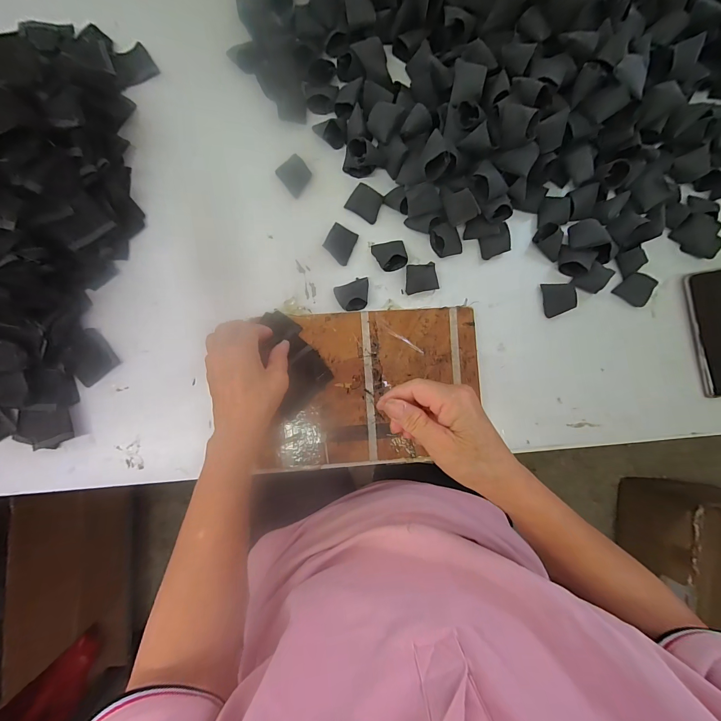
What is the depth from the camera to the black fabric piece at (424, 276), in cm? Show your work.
Edge pixels: (405, 278), (438, 279)
True size across the view ≈ 4.0 cm
Size in the image = √((438 - 405)² + (279 - 278)²) = 33 px
Focal length ≈ 330 px
Distance = focal length × true size / size in the image = 330 × 4.0 / 33 = 40.0 cm
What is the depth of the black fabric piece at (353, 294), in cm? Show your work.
Edge pixels: (333, 293), (368, 293)
True size across the view ≈ 4.2 cm
Size in the image = 368 - 333 = 35 px
Distance = focal length × true size / size in the image = 330 × 4.2 / 35 = 39.6 cm
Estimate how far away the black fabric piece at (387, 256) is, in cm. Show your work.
Edge pixels: (371, 254), (407, 254)
True size across the view ≈ 4.4 cm
Size in the image = 407 - 371 = 36 px
Distance = focal length × true size / size in the image = 330 × 4.4 / 36 = 40.3 cm
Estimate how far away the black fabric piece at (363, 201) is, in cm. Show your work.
Edge pixels: (350, 195), (378, 213)
True size across the view ≈ 4.2 cm
Size in the image = √((378 - 350)² + (213 - 195)²) = 33 px
Distance = focal length × true size / size in the image = 330 × 4.2 / 33 = 42.0 cm
